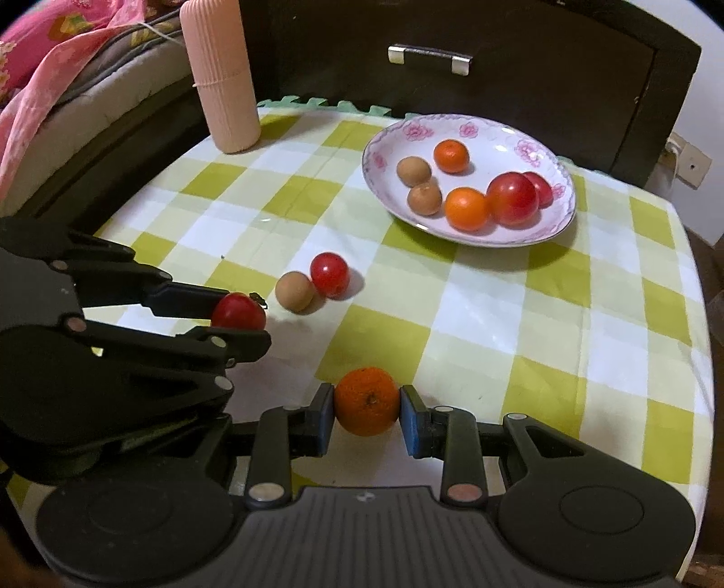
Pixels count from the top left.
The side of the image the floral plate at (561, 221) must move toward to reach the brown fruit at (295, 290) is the left.
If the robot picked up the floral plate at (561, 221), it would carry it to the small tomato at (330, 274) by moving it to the left in the frame.
